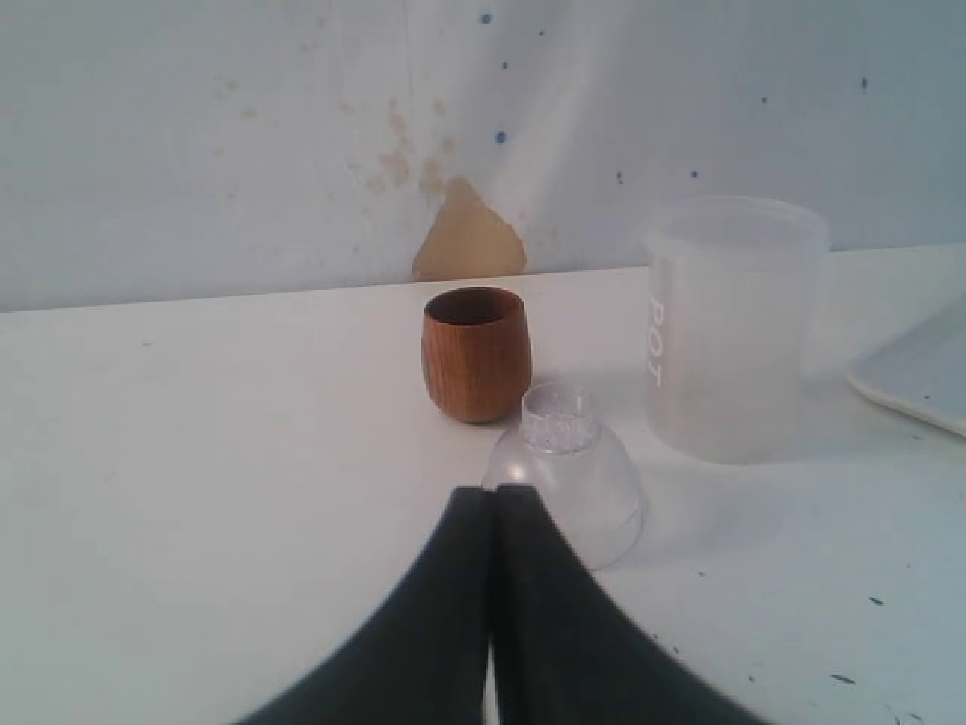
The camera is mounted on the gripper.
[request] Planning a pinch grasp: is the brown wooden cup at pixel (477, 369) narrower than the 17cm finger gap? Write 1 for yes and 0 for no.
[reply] 1
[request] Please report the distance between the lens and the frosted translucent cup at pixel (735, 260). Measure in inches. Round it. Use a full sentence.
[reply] The camera is separated from the frosted translucent cup at pixel (735, 260) by 15in.
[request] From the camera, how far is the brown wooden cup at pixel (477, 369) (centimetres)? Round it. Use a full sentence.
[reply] In this image, the depth of the brown wooden cup at pixel (477, 369) is roughly 48cm.
